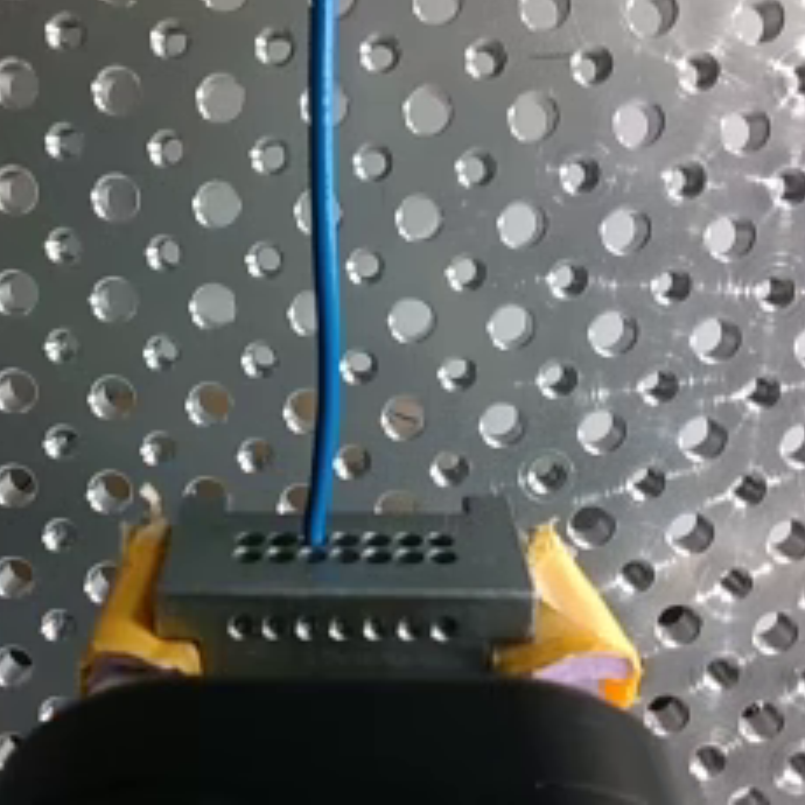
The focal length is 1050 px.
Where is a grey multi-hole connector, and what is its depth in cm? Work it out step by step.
Position in the image: (400, 600)
Edge pixels: (158, 589), (529, 585)
Size in pixels = sqrt((529 - 158)^2 + (589 - 585)^2) = 371 px
Real size: about 3.9 cm
Depth = focal length * real size / size in pixels = 1050 * 3.9 / 371 = 11.0 cm
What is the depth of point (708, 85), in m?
0.202
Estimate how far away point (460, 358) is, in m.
0.212
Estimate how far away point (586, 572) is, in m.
0.221
